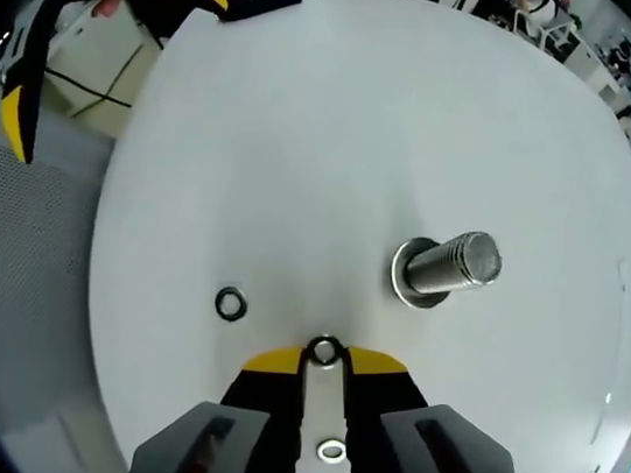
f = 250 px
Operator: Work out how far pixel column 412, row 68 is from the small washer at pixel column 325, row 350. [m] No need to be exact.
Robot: Somewhere around 0.24 meters.
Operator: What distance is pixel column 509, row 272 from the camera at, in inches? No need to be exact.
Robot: Its depth is about 5 inches.
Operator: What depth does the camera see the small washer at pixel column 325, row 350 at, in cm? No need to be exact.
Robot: Roughly 12 centimeters.
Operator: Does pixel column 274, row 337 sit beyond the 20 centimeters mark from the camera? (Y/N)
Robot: N.
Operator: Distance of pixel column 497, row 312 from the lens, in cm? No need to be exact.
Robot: Somewhere near 12 centimeters.
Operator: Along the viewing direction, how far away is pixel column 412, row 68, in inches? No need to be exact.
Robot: Somewhere near 7 inches.
